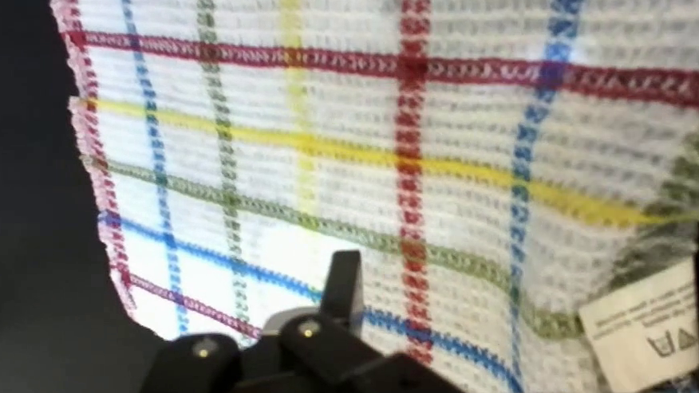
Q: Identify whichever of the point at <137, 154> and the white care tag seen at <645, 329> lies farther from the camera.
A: The point at <137, 154> sits farther back.
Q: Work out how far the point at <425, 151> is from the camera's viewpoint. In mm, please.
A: 169 millimeters, roughly.
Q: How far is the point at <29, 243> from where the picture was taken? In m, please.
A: The depth is 0.374 meters.
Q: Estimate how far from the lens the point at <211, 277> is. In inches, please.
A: Depth: 10.1 inches.
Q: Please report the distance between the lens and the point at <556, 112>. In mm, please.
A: Approximately 140 millimeters.
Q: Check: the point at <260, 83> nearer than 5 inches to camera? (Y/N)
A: N
